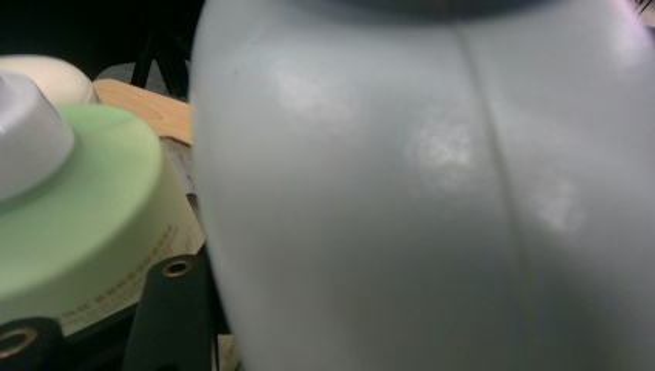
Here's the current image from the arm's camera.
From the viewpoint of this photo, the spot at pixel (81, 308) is 0.10m away.
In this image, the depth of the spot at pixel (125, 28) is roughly 1.34m.
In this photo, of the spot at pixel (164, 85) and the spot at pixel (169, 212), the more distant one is the spot at pixel (164, 85).
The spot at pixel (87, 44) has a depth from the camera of 1.28m.
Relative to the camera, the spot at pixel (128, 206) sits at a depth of 0.10m.
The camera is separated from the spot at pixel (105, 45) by 1.33m.
